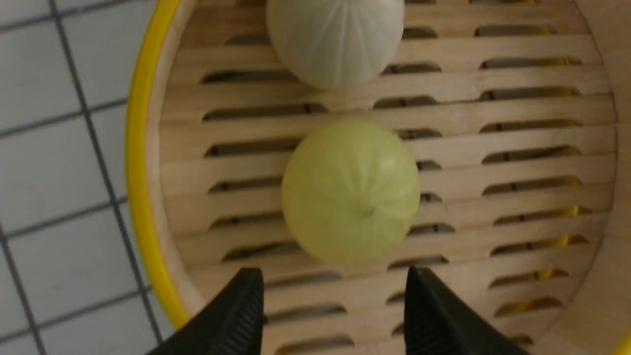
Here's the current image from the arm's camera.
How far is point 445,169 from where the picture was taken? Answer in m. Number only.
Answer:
0.195
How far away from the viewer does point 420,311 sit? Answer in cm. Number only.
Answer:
11.1
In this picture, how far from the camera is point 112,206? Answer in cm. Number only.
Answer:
20.3
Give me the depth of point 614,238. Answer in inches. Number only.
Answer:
8.1
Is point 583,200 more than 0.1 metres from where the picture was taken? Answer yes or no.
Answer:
Yes
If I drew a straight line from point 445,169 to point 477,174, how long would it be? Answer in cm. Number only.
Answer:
1.5
